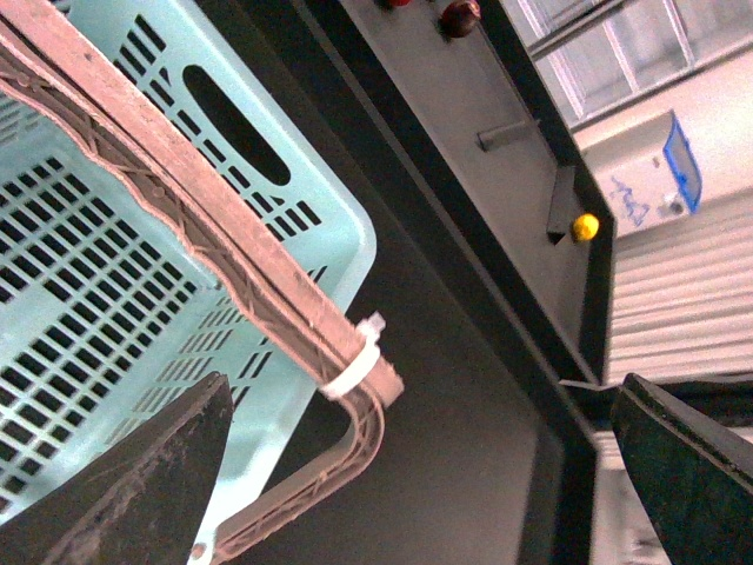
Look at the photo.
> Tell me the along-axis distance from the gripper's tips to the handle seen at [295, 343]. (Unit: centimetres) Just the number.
6.3
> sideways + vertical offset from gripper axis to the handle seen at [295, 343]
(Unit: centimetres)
left 3.8, down 3.5
